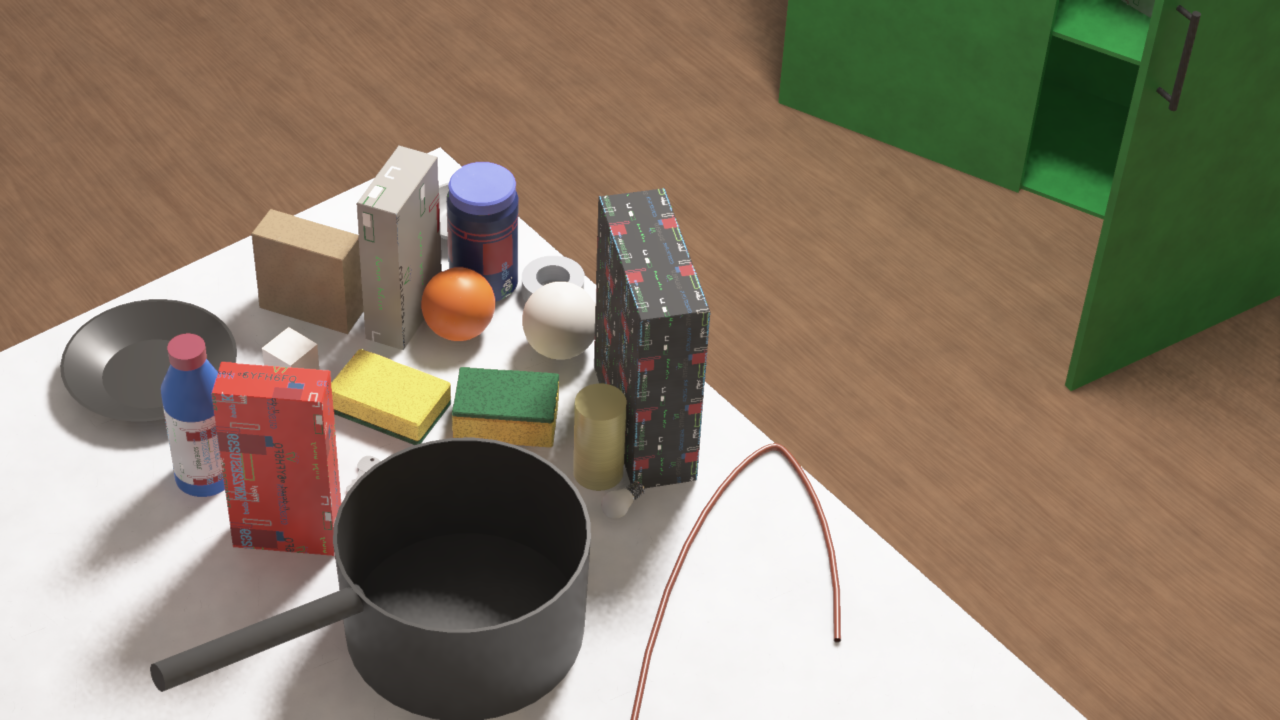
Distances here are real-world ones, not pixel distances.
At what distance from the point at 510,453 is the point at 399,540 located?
131mm

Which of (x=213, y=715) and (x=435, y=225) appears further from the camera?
(x=435, y=225)

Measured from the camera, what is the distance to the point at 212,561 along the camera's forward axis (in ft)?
6.228

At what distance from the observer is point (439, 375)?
2.061 m

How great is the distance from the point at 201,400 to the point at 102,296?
1548mm

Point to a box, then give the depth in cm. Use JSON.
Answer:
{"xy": [651, 334], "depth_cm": 184.1}

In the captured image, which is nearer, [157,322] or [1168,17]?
[157,322]

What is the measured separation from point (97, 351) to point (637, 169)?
164.6 centimetres

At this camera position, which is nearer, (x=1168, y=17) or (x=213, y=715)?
(x=213, y=715)

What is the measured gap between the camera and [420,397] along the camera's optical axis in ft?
6.568

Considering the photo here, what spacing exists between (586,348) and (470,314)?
0.356ft

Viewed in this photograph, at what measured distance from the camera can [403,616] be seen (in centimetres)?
185.9

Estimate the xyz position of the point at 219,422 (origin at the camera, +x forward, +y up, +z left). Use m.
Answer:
(1.802, -0.049, 0.331)

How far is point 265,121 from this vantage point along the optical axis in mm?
3653

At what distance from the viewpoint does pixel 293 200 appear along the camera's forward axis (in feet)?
11.548

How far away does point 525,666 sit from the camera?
5.790ft

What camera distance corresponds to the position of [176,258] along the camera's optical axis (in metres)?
3.418

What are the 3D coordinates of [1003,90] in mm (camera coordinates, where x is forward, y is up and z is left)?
(3478, 409, -552)
